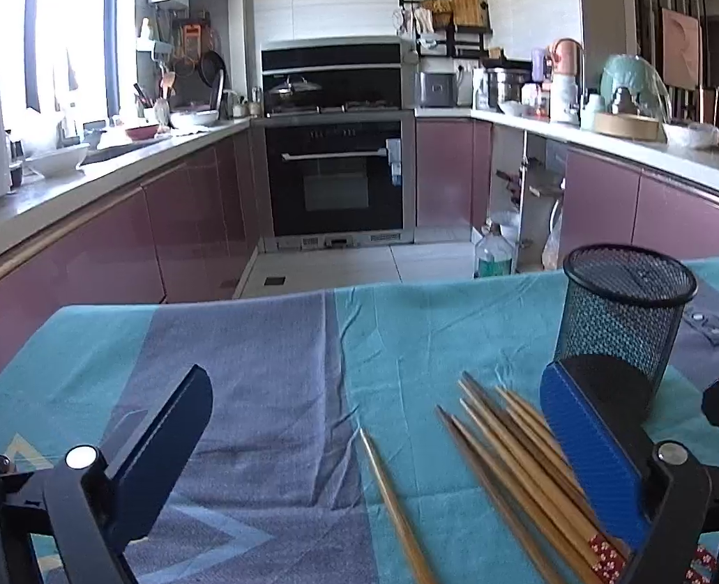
Seen from the camera, the spot at pixel [600, 157] lies at a depth of 1.06 meters.
The photo places the spot at pixel [554, 176] at a depth of 1.61 meters.
The estimated depth of the spot at pixel [247, 95] from the camera is 2.55 meters.
Between the spot at pixel [496, 239] and the spot at pixel [206, 104], the one more in the foreground is the spot at pixel [496, 239].
Of the spot at pixel [340, 488] and the spot at pixel [648, 100], the more distant from the viewpoint is the spot at pixel [648, 100].
The actual distance between the spot at pixel [247, 95] and the spot at pixel [496, 239] is close to 1.87 meters.
The actual distance between the spot at pixel [340, 488] and the spot at pixel [600, 157] is close to 1.21 meters.
